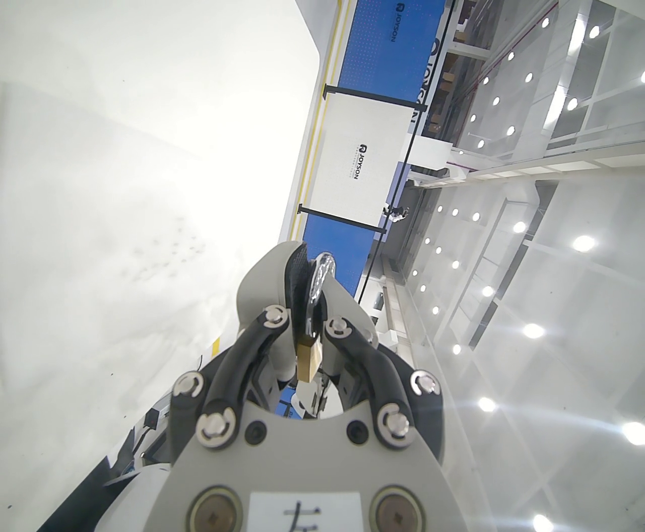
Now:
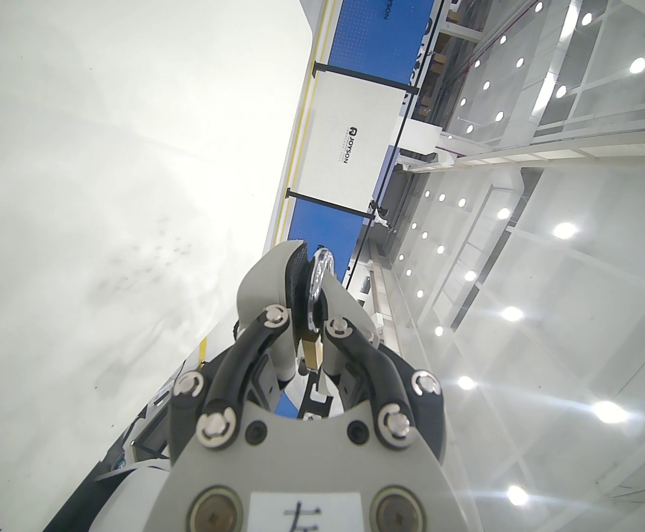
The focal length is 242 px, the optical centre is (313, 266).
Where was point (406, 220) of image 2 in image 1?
[419, 236]
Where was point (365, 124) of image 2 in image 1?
[375, 141]
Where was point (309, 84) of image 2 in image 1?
[320, 105]
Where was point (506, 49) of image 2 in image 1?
[514, 65]
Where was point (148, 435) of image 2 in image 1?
[158, 447]
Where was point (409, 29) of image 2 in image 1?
[416, 50]
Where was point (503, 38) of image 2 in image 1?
[510, 55]
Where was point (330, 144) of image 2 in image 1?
[341, 162]
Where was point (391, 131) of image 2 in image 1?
[401, 148]
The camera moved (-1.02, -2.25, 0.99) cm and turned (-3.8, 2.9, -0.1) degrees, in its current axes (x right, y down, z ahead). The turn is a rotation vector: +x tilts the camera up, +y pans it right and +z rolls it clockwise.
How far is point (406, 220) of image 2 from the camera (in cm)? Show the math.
Same point in image 1: (419, 236)
Lens distortion: small
Without the rotation = (419, 236) rotated by (3.8, -2.9, 0.1) degrees = (406, 221)
Disparity in y = 221 - 220 = 1 px, too small to triangulate
Depth: about 1155.3 cm
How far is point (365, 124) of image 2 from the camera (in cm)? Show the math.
Same point in image 1: (375, 141)
Lens distortion: small
Without the rotation = (375, 141) rotated by (3.8, -2.9, 0.1) degrees = (364, 122)
Disparity in y = 122 - 124 = -2 px, too small to triangulate
Depth: about 271.2 cm
